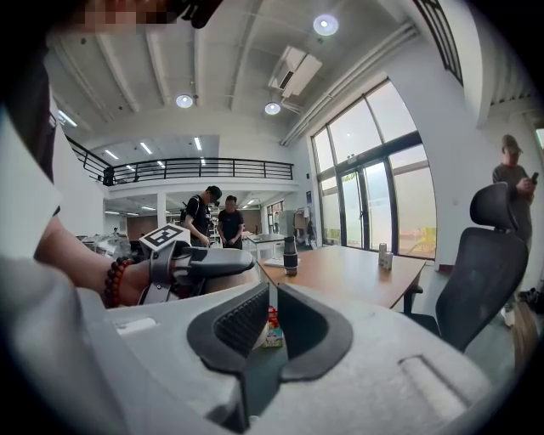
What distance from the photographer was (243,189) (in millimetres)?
4319

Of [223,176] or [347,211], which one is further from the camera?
[223,176]

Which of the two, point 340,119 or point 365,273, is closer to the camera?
point 365,273

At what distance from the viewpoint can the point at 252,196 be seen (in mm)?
6487

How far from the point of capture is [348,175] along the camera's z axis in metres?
3.27

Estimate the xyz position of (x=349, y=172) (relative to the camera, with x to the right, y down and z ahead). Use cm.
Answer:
(215.4, -128.4, 322.7)

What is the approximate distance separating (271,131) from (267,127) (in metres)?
0.27

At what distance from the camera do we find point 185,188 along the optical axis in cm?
362.4

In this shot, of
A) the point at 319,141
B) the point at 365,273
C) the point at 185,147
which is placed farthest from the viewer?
the point at 185,147

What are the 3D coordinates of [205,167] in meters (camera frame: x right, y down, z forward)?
(-2.447, -1.798, 4.097)

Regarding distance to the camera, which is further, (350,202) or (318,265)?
(350,202)

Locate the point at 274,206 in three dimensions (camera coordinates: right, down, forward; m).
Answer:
(0.062, -0.618, 7.051)

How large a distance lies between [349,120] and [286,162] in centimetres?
301.1

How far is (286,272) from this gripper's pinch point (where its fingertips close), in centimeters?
71.2

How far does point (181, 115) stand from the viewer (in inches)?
145.46

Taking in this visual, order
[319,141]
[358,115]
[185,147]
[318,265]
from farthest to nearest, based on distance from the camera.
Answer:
1. [185,147]
2. [319,141]
3. [358,115]
4. [318,265]

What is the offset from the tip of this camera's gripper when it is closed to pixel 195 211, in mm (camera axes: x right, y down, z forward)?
(-932, -127, 1303)

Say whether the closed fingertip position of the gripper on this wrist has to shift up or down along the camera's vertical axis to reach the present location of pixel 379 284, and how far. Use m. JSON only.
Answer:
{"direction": "down", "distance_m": 0.272}

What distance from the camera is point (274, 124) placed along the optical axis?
199.95 inches

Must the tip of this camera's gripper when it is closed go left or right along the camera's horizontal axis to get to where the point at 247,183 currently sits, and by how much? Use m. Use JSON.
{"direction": "left", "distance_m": 0.905}

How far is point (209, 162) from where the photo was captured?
4.25m

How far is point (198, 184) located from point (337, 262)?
4.35 meters

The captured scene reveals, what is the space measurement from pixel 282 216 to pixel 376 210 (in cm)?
372.0

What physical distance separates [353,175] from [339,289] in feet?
11.73

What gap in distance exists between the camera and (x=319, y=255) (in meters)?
1.12

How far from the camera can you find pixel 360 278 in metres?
0.59

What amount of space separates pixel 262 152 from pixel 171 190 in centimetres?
369.3
